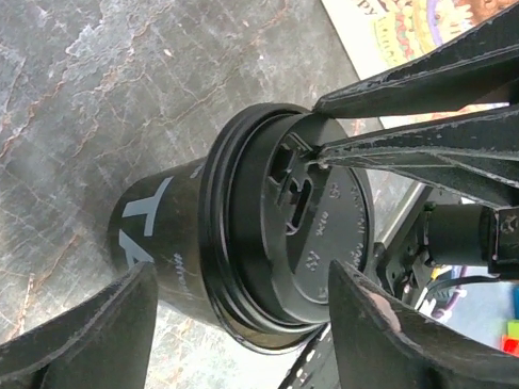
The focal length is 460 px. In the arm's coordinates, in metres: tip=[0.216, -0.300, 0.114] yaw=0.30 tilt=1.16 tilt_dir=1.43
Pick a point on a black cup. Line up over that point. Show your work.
Black cup: at (241, 221)
Going straight down, the gripper lands at: (241, 271)
Offset right in the image ~ -0.001 m
Offset up in the image ~ 0.016 m
Image right, in the arm's axes = (cos(yaw), sin(yaw)) = (cos(0.30), sin(0.30)) = (0.955, 0.296)
Image up, in the arm's axes = (-sin(yaw), cos(yaw)) = (-0.296, 0.955)
Move = offset right * image right + offset up * image up = -0.001 * (0.955, 0.296) + 0.016 * (-0.296, 0.955) = (-0.006, 0.015) m
Goal = tip + move = (0.216, -0.300) + (-0.006, 0.015) = (0.210, -0.285) m
Distance to move = sqrt((-0.006)**2 + 0.015**2) = 0.016 m
Lined up before moving (within 0.02 m)? 0.016 < 0.02, so yes
